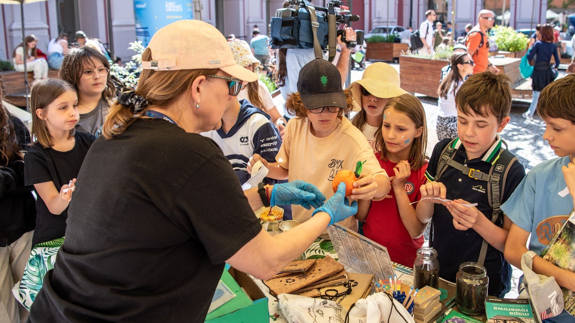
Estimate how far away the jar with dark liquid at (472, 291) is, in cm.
182.7
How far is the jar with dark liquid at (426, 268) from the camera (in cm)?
195.6
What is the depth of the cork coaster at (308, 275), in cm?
200.6
